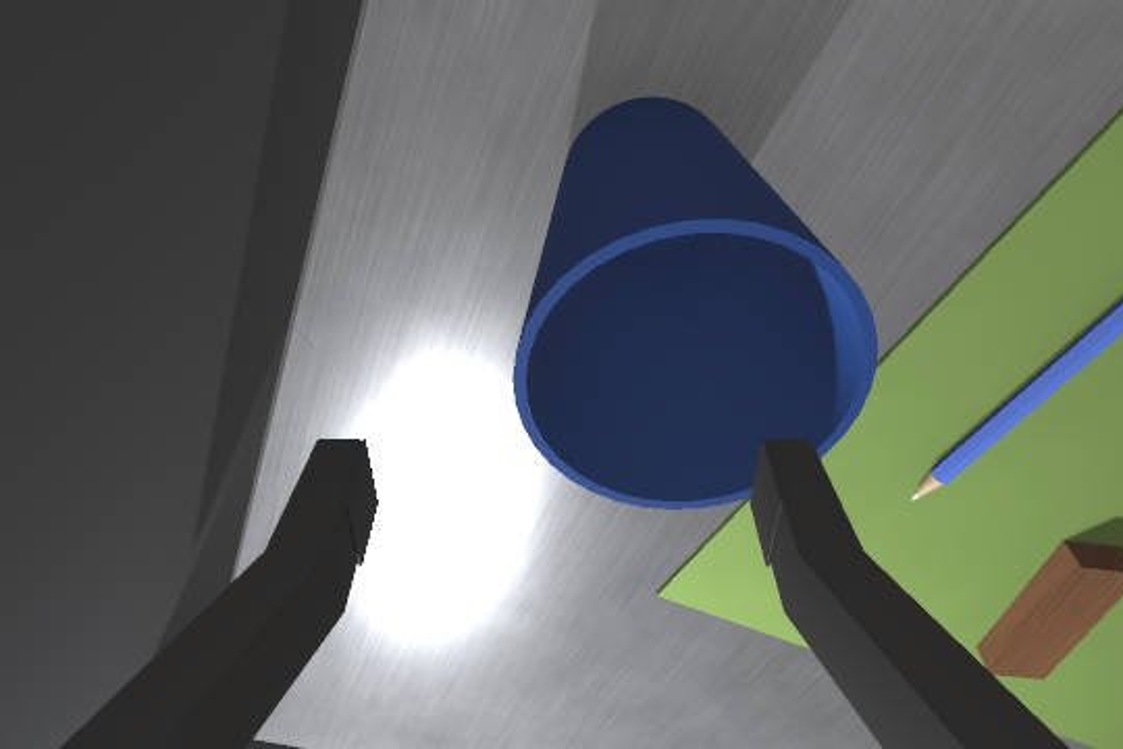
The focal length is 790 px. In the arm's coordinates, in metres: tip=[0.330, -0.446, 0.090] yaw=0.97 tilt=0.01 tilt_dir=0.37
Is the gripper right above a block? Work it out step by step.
Block: at (1057, 608)
Going straight down, the gripper lands at: (560, 250)
Offset right in the picture ≈ 0.245 m
Offset up in the picture ≈ -0.212 m
Picture right, in the arm's axes = (cos(yaw), sin(yaw)) = (cos(0.97), sin(0.97)) = (0.565, 0.825)
Picture up, in the arm's axes = (-sin(yaw), cos(yaw)) = (-0.825, 0.565)
Move = offset right × picture right + offset up × picture up = 0.245 × (0.565, 0.825) + (-0.212) × (-0.825, 0.565) = (0.313, 0.082) m
New position = tip + move = (0.330, -0.446) + (0.313, 0.082) = (0.643, -0.364) m
Distance to move = √(0.313² + 0.082²) = 0.324 m
Lined up (within 0.02 m)? 0.324 ≥ 0.02, so no
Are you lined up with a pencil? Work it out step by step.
Pencil: at (1072, 360)
Going straight down, the gripper lands at: (560, 250)
Offset right in the picture ≈ 0.201 m
Offset up in the picture ≈ -0.066 m
Picture right, in the arm's axes = (cos(yaw), sin(yaw)) = (cos(0.97), sin(0.97)) = (0.565, 0.825)
Picture up, in the arm's axes = (-sin(yaw), cos(yaw)) = (-0.825, 0.565)
Move = offset right × picture right + offset up × picture up = 0.201 × (0.565, 0.825) + (-0.066) × (-0.825, 0.565) = (0.168, 0.129) m
New position = tip + move = (0.330, -0.446) + (0.168, 0.129) = (0.498, -0.317) m
Distance to move = √(0.168² + 0.129²) = 0.212 m
Lined up (within 0.02 m)? 0.212 ≥ 0.02, so no
